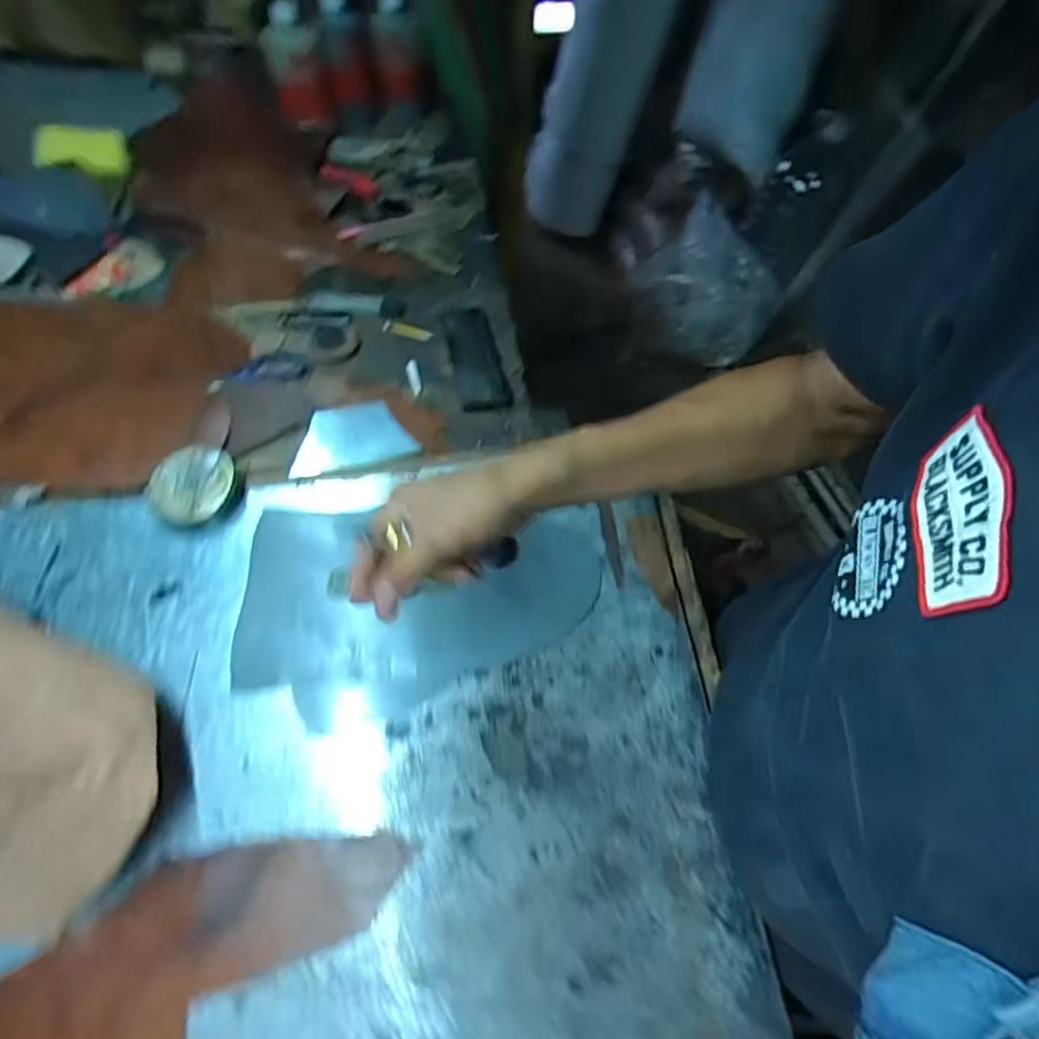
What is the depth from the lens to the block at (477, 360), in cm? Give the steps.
Opposite edges: (456, 309), (490, 411)
Actual span across the view ≈ 12.1 cm
Apparent span = √((490 - 456)² + (411 - 309)²) = 108 px
Focal length ≈ 600 px
Distance = focal length · actual span / apparent span = 600 · 12.1 / 108 = 67.2 cm
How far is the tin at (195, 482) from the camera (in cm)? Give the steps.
Opposite edges: (144, 488), (247, 488)
Actual span across the view ≈ 9.5 cm
Apparent span = 247 - 144 = 103 px
Distance = focal length · actual span / apparent span = 600 · 9.5 / 103 = 55.3 cm
